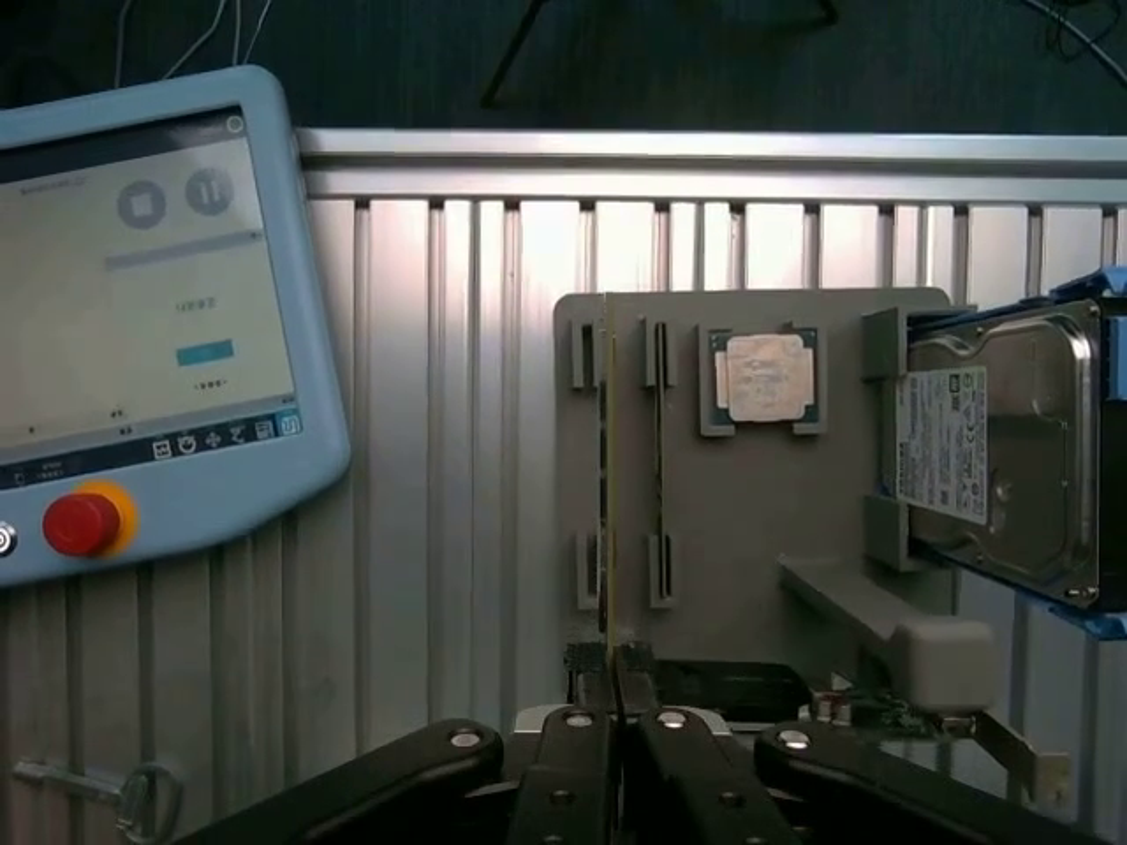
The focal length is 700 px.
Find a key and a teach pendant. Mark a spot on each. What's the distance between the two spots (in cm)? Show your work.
Key: pixel (88, 784), depth ≈ 37.2 cm
Teach pendant: pixel (141, 317), depth ≈ 33.9 cm
Gap in the image plane ≈ 25.3 cm
Depth gap = 37.2 - 33.9 = 3.3 cm
Straight-line distance = √(gap in the image plane² + depth gap²) = √(25.3² + 3.3²) = 25.5 cm
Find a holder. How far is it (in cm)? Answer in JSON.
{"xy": [756, 527], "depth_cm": 36.3}
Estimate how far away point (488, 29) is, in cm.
117.7
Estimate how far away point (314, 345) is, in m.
0.335
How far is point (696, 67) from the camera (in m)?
1.166
